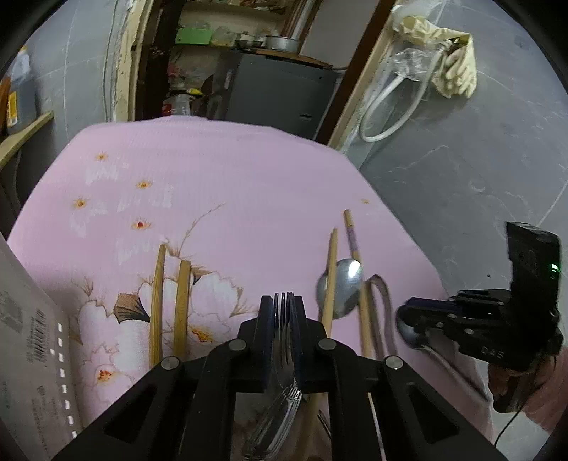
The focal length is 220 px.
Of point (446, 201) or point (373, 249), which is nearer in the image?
point (373, 249)

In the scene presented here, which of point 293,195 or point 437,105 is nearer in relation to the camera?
point 293,195

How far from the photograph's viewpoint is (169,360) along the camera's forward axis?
6.6 cm

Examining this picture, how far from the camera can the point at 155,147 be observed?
199mm

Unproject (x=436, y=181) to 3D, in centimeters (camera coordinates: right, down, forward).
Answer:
(45.9, -19.3, 50.1)

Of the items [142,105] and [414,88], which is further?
[142,105]

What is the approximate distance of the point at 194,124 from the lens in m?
0.248

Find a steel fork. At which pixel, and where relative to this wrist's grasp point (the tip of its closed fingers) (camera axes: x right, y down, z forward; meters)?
(284, 350), offset (0.002, 0.028, -0.008)

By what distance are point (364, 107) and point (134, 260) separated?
758 mm

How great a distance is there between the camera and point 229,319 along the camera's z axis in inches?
5.15

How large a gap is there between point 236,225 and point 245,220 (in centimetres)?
1.0

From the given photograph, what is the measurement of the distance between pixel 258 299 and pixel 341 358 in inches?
3.34

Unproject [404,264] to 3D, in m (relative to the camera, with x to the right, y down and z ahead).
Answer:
(0.143, 0.020, 0.224)

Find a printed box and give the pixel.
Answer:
(32,354)

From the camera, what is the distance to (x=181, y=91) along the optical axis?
1.219m

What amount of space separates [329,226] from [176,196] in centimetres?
15.2

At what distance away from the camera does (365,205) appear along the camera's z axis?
27.7 centimetres

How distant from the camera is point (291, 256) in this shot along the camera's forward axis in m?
0.178

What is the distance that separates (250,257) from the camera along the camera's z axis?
0.164 metres
